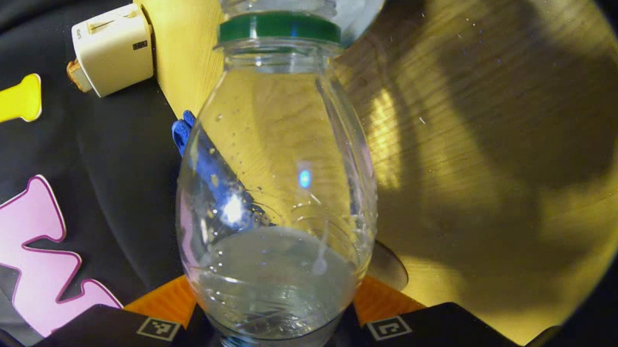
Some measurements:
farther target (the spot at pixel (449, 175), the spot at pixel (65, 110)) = spot at pixel (65, 110)
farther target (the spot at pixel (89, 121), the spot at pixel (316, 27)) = spot at pixel (89, 121)
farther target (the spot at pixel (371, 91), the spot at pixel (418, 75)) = spot at pixel (371, 91)
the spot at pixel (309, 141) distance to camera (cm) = 6.6
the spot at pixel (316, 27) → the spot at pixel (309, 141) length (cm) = 3.9
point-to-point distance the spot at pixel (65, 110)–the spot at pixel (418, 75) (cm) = 57.3
